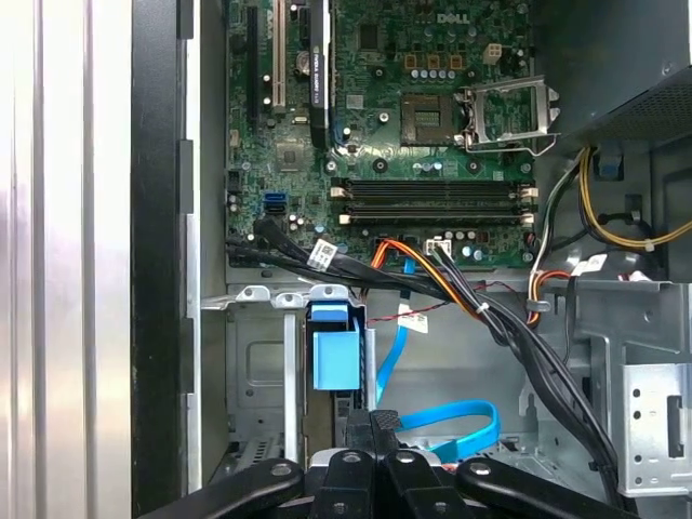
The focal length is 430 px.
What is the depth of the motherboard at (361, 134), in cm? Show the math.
True span: about 23.4 cm
Edges: (227, 134), (532, 134)
Span in pixels = 532 - 227 = 305 px
Depth = focal length * true span / span in pixels = 430 * 23.4 / 305 = 33.0 cm
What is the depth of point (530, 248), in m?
0.341
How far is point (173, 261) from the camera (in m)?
0.176
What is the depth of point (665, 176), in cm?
34.7
